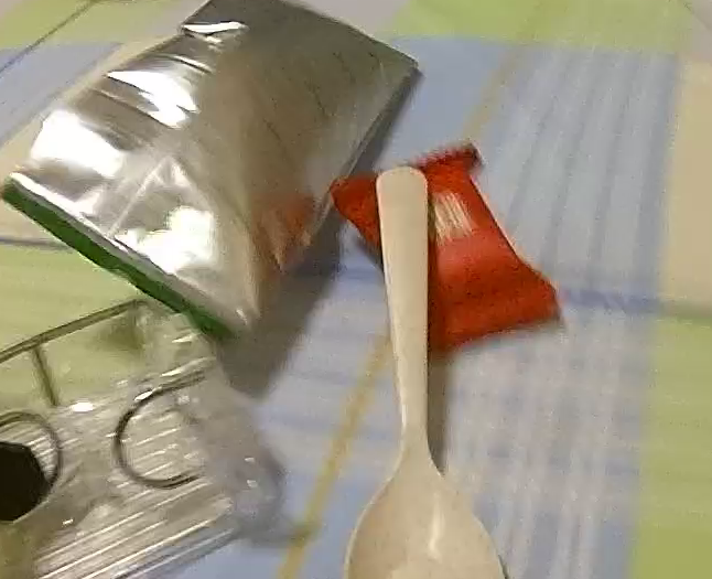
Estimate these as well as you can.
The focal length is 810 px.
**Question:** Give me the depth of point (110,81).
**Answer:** about 24.3cm

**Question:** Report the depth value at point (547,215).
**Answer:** about 27.3cm

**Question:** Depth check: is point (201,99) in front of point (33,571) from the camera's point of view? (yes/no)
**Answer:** no

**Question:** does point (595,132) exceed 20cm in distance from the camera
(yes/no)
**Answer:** yes

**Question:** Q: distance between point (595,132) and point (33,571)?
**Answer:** about 25.1cm

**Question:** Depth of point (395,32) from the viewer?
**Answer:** about 40.1cm

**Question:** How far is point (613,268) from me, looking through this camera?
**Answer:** about 24.9cm

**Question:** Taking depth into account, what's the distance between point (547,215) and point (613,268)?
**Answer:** about 3.4cm

